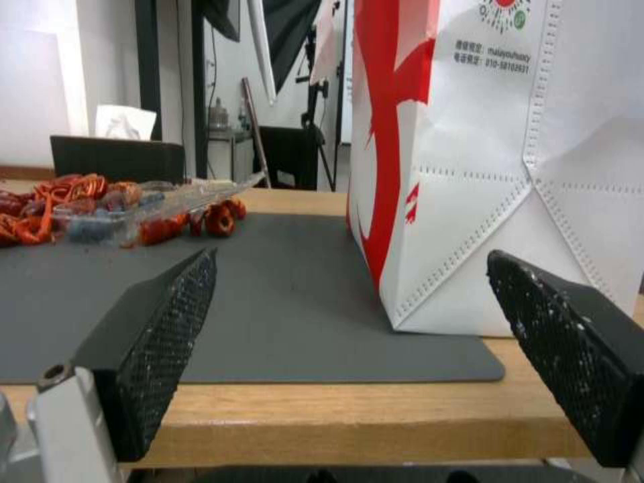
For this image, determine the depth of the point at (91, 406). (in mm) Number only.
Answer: 67
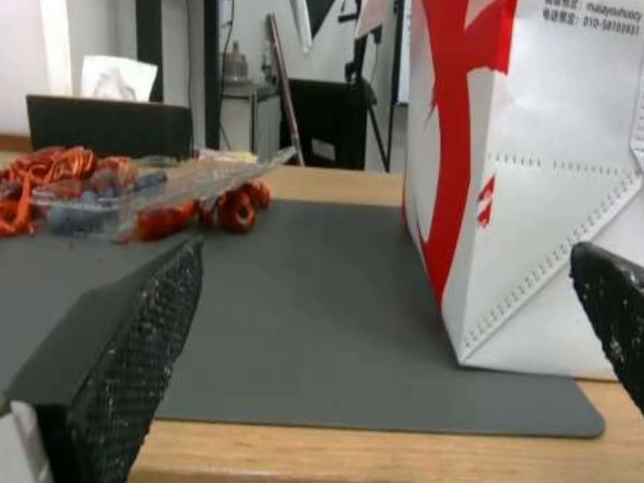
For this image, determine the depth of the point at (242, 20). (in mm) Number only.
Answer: 2671
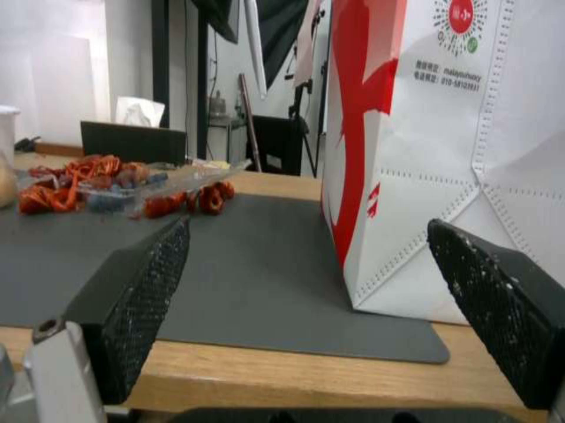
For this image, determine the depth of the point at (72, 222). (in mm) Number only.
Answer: 383
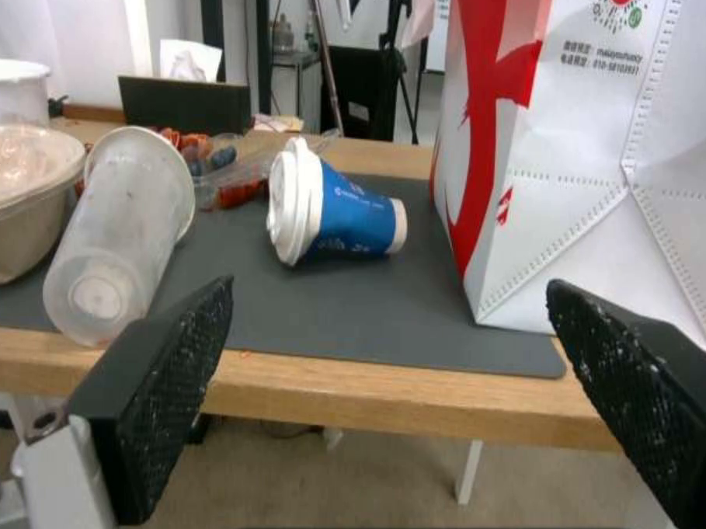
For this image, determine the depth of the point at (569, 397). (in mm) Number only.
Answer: 261
